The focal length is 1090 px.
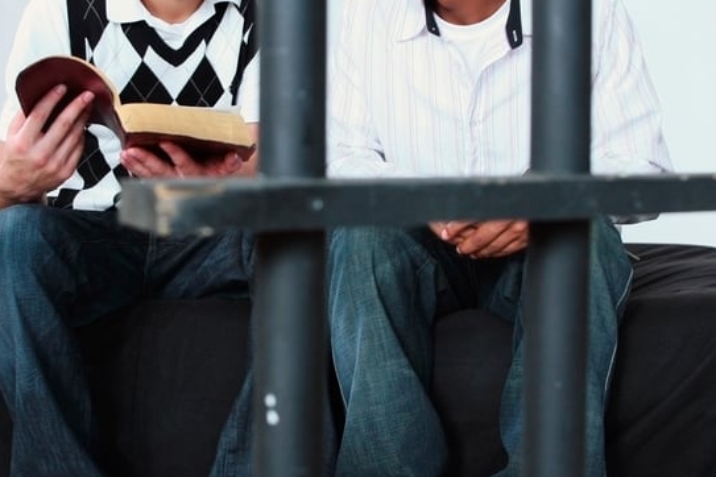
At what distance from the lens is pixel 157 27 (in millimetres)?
1583

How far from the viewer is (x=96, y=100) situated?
1.15 meters

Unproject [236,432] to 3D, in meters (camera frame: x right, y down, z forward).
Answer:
(-0.14, 0.23, 1.30)

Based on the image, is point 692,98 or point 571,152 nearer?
point 571,152

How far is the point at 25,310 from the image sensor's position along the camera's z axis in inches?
51.8

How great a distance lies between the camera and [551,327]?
1.59ft

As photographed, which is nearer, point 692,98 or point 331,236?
point 331,236

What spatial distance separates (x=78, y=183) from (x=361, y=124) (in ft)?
1.41

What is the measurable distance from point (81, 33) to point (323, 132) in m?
1.22

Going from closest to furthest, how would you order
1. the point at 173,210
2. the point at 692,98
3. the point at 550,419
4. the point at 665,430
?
the point at 173,210 → the point at 550,419 → the point at 665,430 → the point at 692,98

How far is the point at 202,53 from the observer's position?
159 cm

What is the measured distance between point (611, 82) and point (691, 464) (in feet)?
1.63

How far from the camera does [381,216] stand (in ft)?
1.39

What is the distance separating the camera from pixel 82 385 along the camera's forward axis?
1.36 m

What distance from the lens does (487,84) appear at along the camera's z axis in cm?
153

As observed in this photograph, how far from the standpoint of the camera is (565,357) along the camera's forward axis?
1.59ft

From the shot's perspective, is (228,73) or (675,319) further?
(228,73)

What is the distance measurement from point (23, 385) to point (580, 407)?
961 millimetres

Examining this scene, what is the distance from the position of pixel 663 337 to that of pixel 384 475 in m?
0.35

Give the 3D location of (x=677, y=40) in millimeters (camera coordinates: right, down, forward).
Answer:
(825, -513, 2800)

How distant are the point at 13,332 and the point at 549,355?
3.16 feet

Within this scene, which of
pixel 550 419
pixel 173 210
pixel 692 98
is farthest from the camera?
pixel 692 98

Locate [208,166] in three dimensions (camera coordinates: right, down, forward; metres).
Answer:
(-0.17, -0.08, 1.23)
